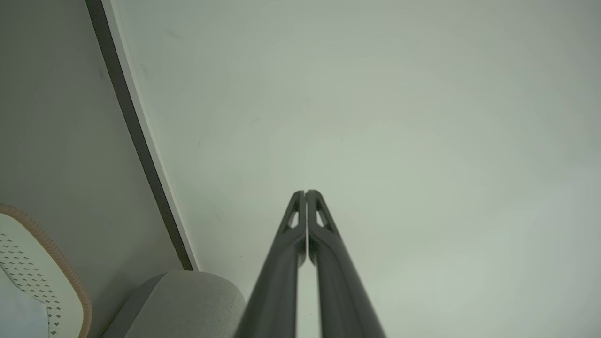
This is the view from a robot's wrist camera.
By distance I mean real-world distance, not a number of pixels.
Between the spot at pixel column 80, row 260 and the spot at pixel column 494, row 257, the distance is 130.3 cm.
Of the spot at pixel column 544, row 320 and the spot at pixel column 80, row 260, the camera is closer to the spot at pixel column 80, row 260.
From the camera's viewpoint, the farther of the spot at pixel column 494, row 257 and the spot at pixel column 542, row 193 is the spot at pixel column 494, row 257.
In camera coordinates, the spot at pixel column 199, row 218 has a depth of 81.1 cm.
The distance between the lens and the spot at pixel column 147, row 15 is 50.6 cm.
